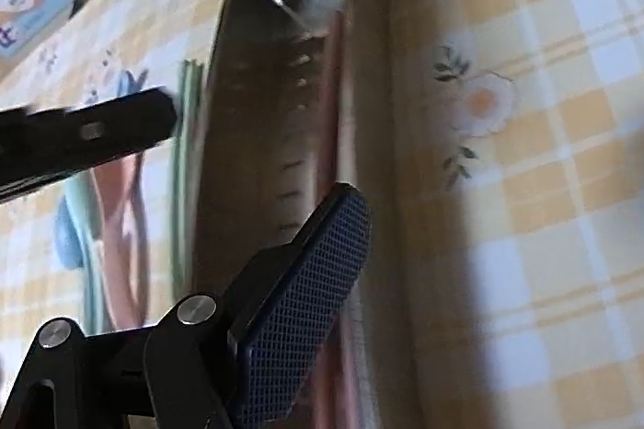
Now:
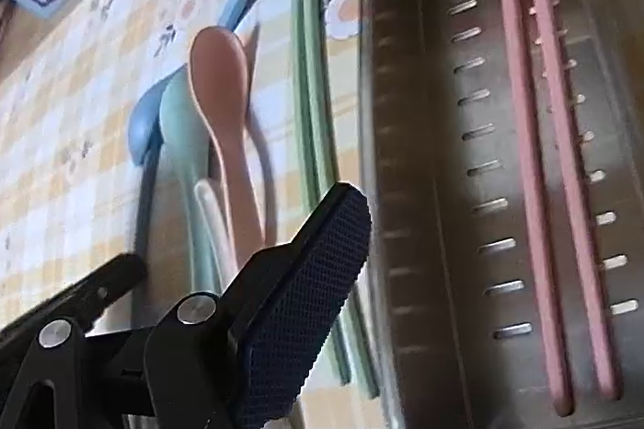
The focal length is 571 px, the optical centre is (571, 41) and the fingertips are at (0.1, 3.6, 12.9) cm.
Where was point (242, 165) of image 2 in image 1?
[122, 232]
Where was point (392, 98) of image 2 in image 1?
[227, 191]
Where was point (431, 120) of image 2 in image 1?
[259, 210]
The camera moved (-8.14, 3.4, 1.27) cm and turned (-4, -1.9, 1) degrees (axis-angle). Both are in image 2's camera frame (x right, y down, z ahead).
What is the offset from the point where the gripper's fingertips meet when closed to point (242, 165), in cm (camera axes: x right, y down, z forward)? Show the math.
Same point in image 1: (122, 232)
Lens distortion: too large to triangulate
Depth by eye ≈ 25.2 cm
Right of the camera ≈ -16.8 cm
Down from the camera ≈ 6.3 cm
From the fingertips = (right, down, depth) - fingertips = (-16.8, 6.3, 25.2) - (0.1, 3.6, 12.9) = (-16.9, 2.7, 12.3) cm
Is that point where the fingertips would close? no
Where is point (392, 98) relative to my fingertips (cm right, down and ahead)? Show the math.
Same point in image 1: (227, 191)
Lens distortion: too large to triangulate
Depth by eye ≈ 21.1 cm
Right of the camera ≈ -6.9 cm
Down from the camera ≈ 2.2 cm
From the fingertips = (right, down, depth) - fingertips = (-6.9, 2.2, 21.1) - (0.1, 3.6, 12.9) = (-7.0, -1.4, 8.2) cm
Is that point where the fingertips would close? no
